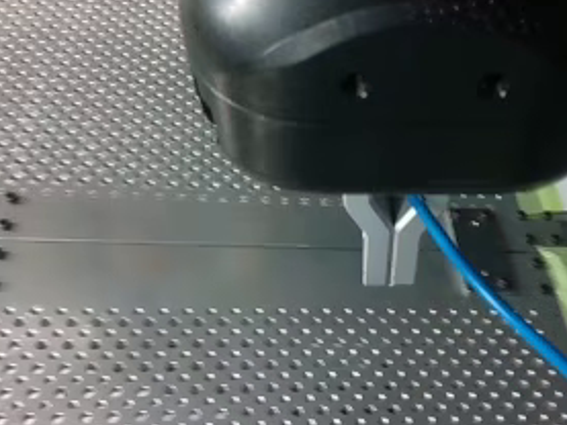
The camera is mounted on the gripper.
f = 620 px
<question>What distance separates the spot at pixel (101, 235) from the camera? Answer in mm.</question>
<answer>580</answer>
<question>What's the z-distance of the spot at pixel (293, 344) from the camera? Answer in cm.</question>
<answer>53.3</answer>
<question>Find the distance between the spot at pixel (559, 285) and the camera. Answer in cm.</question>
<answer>59.1</answer>
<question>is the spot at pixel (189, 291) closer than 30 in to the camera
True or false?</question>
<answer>true</answer>
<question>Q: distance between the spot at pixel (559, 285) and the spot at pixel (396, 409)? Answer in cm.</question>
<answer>21.9</answer>
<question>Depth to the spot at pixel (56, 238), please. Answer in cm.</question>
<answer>57.4</answer>
